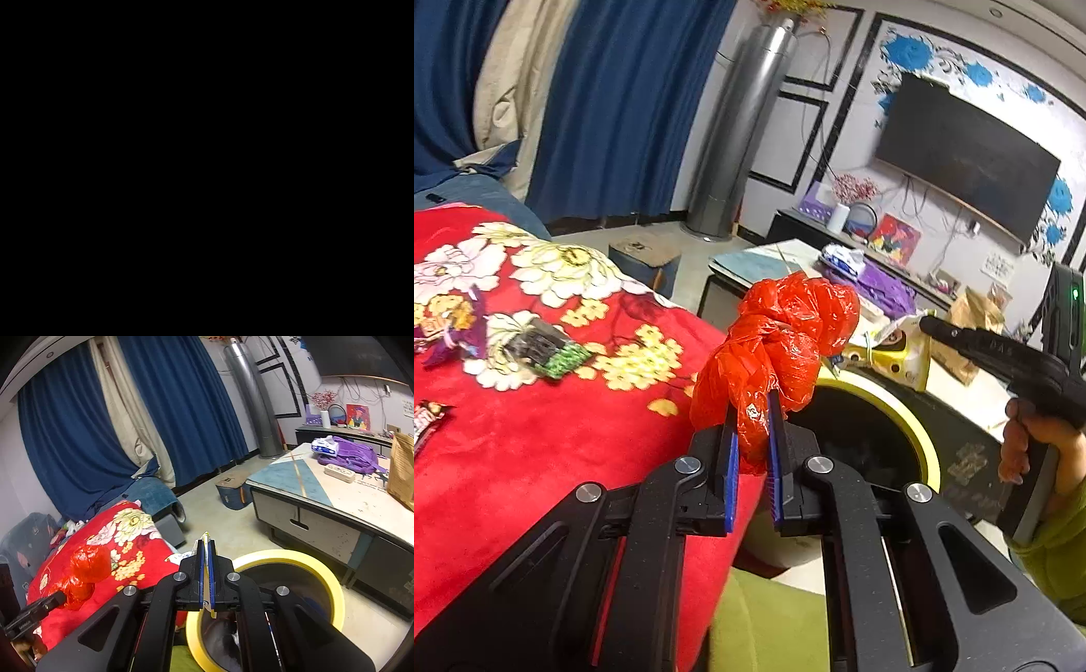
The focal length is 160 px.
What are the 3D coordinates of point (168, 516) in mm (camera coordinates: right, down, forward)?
(-255, 70, 1080)

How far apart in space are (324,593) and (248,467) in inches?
80.42

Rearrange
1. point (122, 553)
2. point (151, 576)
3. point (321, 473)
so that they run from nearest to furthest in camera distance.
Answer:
1. point (151, 576)
2. point (122, 553)
3. point (321, 473)

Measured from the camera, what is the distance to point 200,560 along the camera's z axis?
93 millimetres

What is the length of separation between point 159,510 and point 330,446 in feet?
3.578

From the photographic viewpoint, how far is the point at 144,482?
134.8cm

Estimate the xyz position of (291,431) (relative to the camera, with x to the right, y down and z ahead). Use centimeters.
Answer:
(122.6, -107.2, 184.7)

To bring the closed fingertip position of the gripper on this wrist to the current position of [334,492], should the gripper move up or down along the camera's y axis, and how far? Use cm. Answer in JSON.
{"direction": "up", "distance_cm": 8.8}

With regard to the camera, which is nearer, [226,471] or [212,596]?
[212,596]

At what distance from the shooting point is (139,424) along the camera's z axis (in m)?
1.446

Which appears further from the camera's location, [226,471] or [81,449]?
[226,471]

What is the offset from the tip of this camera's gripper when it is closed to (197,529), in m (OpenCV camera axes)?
(-0.072, 0.163, 1.190)

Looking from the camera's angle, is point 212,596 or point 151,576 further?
point 151,576

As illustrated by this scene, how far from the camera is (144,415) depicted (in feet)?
4.833

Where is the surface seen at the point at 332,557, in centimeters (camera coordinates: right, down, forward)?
(53.9, 21.8, 48.9)

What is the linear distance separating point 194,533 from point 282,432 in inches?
76.85

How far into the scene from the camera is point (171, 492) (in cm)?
111.4

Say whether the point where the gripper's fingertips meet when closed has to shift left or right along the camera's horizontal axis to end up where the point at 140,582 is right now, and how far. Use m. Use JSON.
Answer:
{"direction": "left", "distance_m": 0.121}

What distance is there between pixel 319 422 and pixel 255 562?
1886 mm

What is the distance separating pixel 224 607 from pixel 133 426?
183.6cm

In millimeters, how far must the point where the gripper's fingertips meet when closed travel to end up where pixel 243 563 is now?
203

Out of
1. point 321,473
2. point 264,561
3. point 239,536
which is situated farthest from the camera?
point 239,536

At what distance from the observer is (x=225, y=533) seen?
1.162m

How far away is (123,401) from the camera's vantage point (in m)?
1.313

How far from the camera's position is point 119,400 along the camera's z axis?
126.2 cm

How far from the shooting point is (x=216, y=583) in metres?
0.075

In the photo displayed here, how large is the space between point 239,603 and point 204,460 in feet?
6.666
